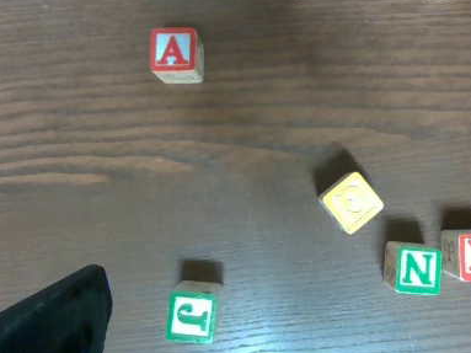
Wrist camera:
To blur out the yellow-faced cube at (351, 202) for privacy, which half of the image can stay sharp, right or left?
Left.
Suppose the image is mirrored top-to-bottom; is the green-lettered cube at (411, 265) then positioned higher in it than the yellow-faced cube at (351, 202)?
Yes.
